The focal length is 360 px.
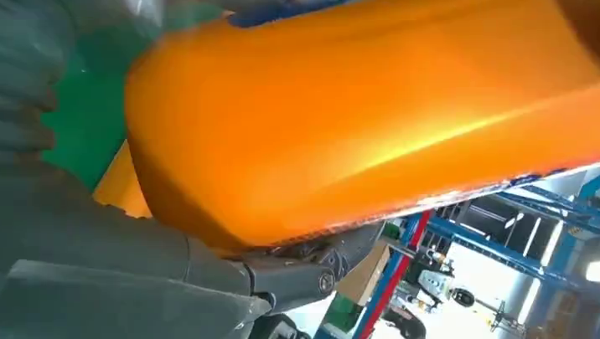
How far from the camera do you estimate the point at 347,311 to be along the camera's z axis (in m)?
2.396

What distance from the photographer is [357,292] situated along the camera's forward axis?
1.181 meters

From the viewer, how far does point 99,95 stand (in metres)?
0.269

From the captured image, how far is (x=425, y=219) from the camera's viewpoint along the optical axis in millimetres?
2388

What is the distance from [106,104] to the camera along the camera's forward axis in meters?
0.278

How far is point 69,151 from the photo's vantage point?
267 millimetres

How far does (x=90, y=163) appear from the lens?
0.938ft

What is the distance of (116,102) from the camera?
285mm

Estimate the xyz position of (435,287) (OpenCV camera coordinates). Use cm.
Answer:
(138.7, 121.2, 368.4)

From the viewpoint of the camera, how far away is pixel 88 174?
289 millimetres

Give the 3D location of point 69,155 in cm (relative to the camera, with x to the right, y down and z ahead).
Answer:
(-17.2, -1.1, 26.8)
